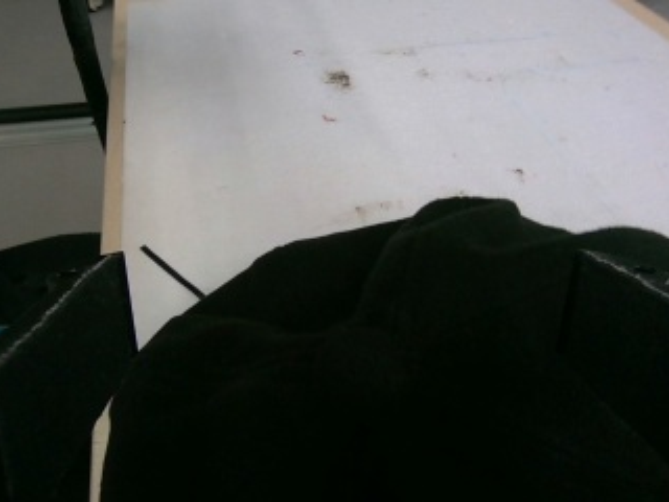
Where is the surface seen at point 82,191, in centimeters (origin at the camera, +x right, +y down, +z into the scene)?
(-65.5, -15.5, 112.8)

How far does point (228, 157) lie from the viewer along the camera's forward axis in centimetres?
29.9

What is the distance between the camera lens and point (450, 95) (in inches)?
14.48

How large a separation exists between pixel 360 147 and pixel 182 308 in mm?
165

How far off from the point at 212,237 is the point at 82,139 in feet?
3.939

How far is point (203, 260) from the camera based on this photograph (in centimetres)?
24.5

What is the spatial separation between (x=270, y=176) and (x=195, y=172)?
49mm

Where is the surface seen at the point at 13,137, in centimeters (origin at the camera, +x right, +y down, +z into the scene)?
(-89.7, -31.9, 119.2)

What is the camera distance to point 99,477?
0.169 metres

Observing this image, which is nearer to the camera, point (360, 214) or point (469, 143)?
point (360, 214)

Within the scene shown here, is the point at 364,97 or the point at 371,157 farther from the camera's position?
the point at 364,97

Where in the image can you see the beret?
[437,346]

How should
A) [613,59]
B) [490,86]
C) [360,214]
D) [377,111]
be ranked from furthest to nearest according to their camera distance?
[613,59] → [490,86] → [377,111] → [360,214]

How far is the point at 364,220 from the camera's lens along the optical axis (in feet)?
0.891

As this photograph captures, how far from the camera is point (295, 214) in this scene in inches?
10.69

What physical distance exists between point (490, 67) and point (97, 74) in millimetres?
373

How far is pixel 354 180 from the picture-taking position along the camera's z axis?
0.294 metres

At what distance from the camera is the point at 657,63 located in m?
0.434
